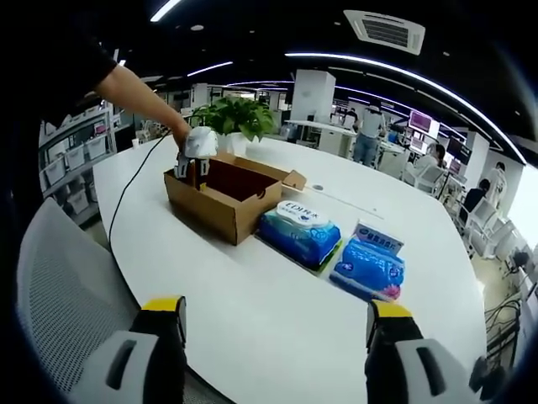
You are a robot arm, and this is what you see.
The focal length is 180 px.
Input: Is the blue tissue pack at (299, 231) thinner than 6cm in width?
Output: No.
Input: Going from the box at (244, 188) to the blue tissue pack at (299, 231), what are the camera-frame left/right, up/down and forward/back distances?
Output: 12.8cm right, 10.3cm down and 15.8cm back.
